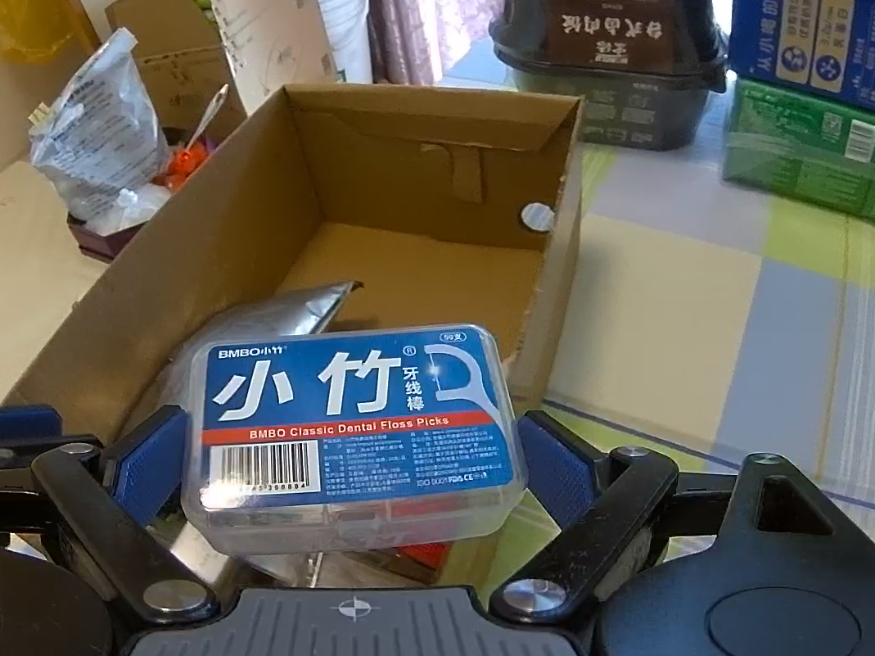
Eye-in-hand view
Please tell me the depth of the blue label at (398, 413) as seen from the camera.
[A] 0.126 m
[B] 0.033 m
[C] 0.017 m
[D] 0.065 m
[A]
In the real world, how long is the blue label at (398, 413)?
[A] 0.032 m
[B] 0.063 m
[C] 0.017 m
[B]
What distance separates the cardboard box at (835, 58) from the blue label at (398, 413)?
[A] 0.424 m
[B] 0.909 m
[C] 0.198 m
[A]
